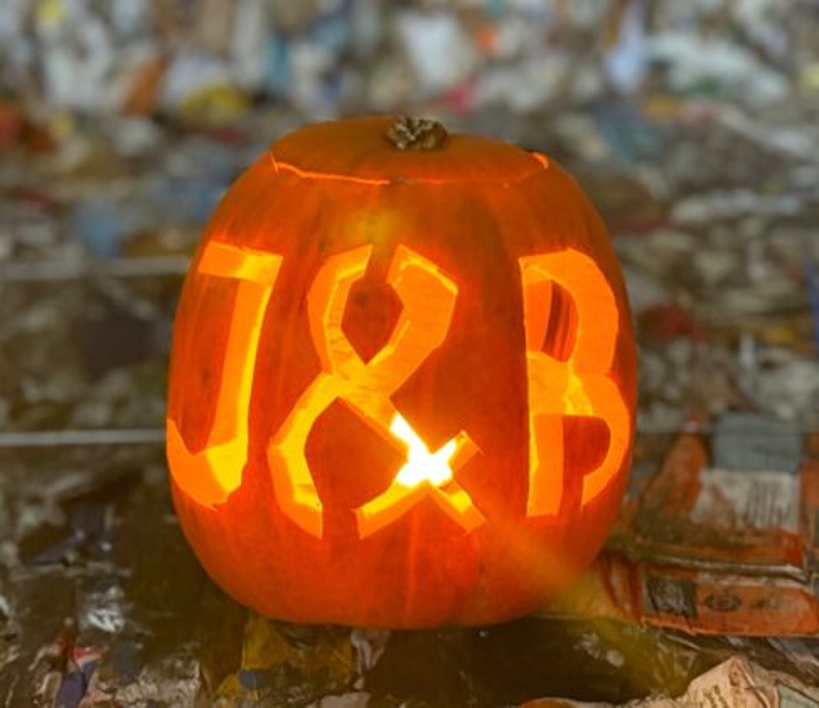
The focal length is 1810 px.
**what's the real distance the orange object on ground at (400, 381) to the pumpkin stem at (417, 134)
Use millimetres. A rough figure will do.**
Straight-line distance, the orange object on ground at (400, 381) to the pumpkin stem at (417, 134): 146 mm.

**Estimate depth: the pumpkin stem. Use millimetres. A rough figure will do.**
The distance between the camera and the pumpkin stem comes out to 991 mm.

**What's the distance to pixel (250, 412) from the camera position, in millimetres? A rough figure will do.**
The photo places pixel (250, 412) at a depth of 956 mm.

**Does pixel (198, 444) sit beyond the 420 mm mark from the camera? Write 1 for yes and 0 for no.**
1

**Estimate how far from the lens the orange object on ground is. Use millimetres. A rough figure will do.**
The orange object on ground lies at roughly 935 mm from the camera.

